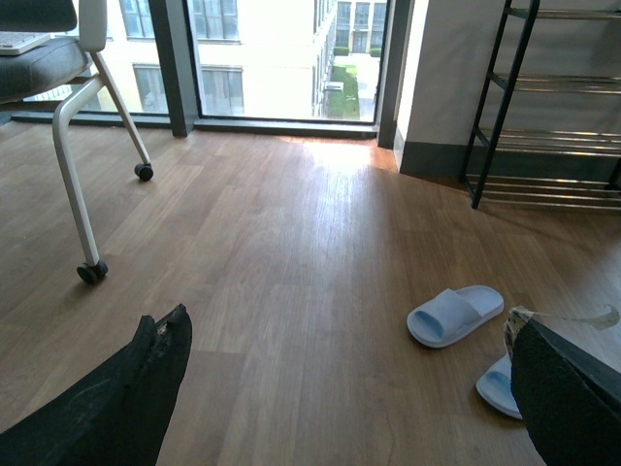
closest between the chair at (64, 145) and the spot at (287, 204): the chair at (64, 145)
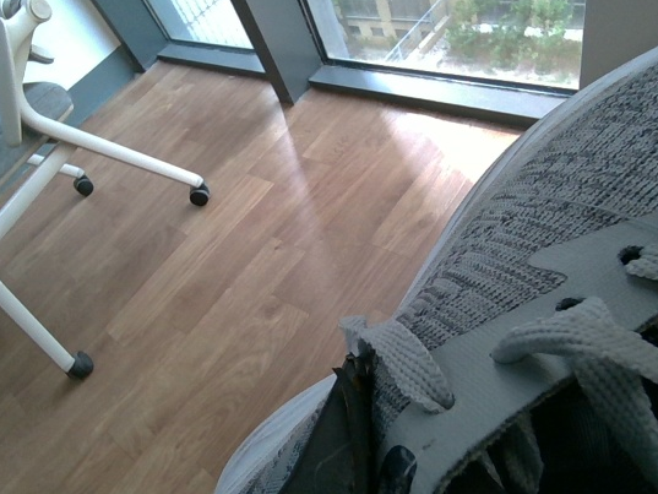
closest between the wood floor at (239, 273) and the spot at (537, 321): the spot at (537, 321)
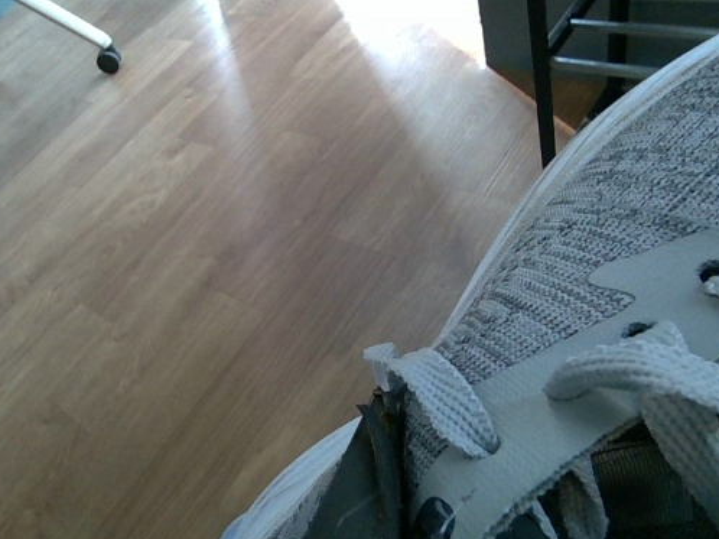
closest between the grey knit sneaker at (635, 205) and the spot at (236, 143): the grey knit sneaker at (635, 205)
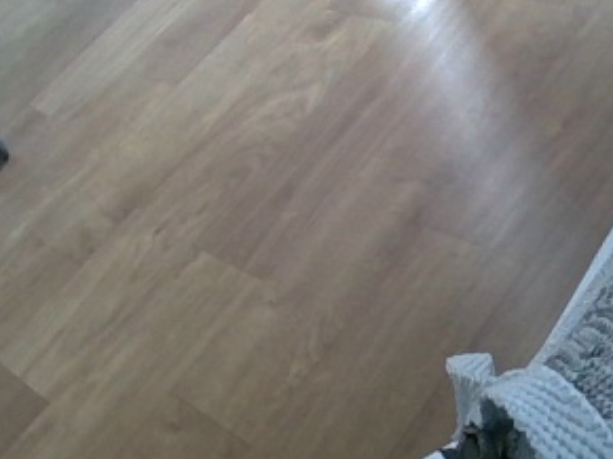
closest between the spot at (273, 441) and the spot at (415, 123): the spot at (273, 441)
